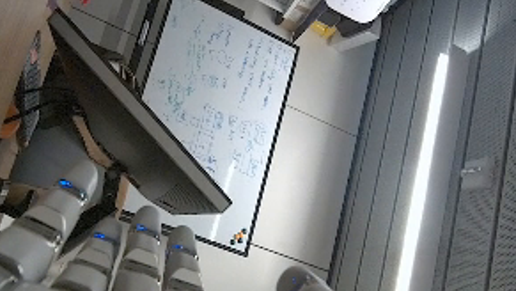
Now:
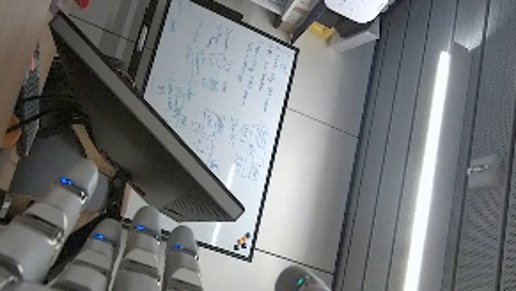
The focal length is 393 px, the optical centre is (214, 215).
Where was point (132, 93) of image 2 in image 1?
[129, 91]
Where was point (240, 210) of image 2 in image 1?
[227, 203]
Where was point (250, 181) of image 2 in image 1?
[248, 178]
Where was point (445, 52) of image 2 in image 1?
[444, 53]
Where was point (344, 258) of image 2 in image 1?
[340, 255]
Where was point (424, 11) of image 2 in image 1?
[425, 12]
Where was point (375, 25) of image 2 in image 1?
[376, 25]
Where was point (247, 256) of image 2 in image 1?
[243, 251]
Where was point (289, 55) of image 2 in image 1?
[290, 53]
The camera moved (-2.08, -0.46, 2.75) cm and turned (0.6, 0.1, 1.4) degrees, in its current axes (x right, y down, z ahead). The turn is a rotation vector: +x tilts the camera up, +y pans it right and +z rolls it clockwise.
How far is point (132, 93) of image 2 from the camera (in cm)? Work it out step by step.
In image 1: (129, 91)
Lens distortion: small, but non-square pixels can throw off triangulation
Depth ~ 55.4 cm
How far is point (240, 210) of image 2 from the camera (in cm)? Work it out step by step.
In image 1: (227, 203)
Lens distortion: small
With the camera's turn undone = (227, 203) rotated by (-0.6, -0.1, -1.4) degrees = (226, 207)
Shift in x = 226 - 240 = -14 px
Pixels from centre = 226 - 214 = 12 px
Depth = (focal length * move right - pixels from centre * move ahead) / shift = (393 * (-2.08) - 12 * 2.75) / (-14) = (-817.44 - 33) / (-14) = -850.44 / (-14) = 60.7 cm
